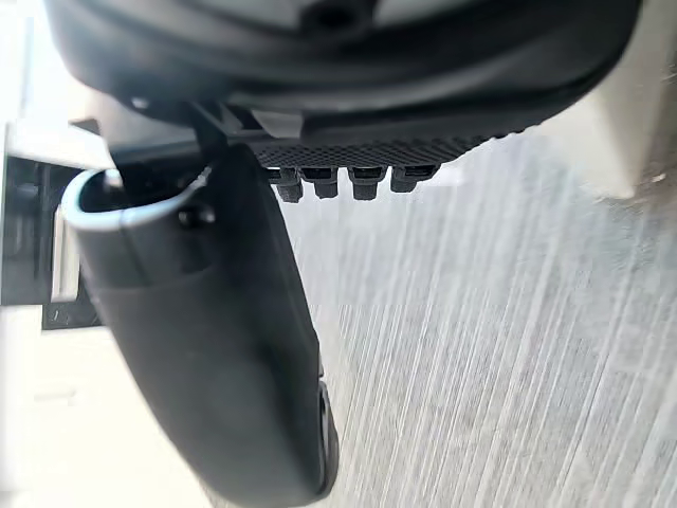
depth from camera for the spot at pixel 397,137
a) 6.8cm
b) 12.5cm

a

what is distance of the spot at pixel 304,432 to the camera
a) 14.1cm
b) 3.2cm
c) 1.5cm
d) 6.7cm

d

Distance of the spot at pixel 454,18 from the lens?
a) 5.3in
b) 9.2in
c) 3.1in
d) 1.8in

d

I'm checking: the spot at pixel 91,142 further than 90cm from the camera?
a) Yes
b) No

a

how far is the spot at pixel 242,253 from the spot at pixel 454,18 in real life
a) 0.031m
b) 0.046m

b

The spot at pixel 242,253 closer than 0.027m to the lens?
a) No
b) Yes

a

